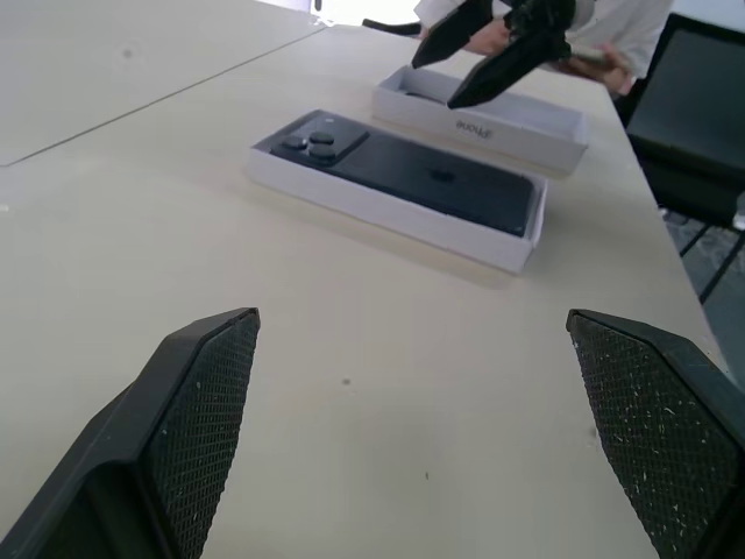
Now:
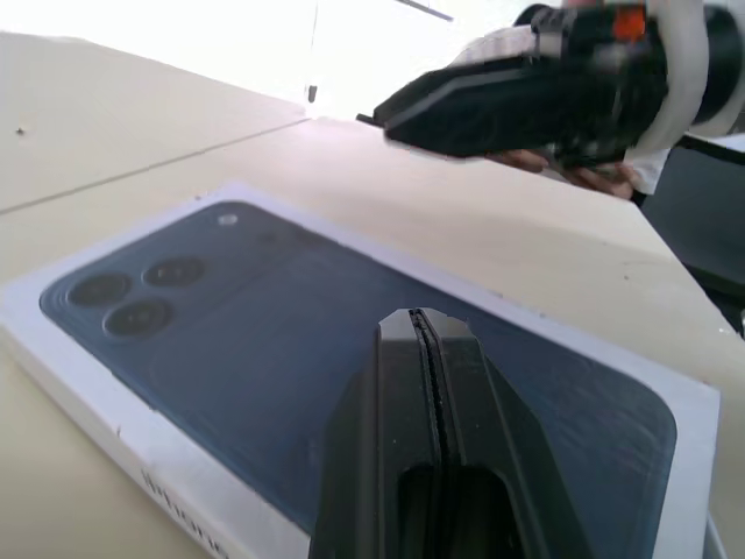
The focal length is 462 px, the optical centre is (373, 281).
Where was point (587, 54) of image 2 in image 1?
out of view
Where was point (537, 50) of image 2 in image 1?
out of view
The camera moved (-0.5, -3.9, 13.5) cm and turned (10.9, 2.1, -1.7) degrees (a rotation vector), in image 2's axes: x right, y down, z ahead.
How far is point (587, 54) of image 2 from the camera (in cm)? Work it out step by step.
In image 1: out of view, so can't triangulate
Depth ≈ 15.5 cm
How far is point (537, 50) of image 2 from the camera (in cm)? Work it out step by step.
In image 1: out of view, so can't triangulate
Depth ≈ 16.1 cm
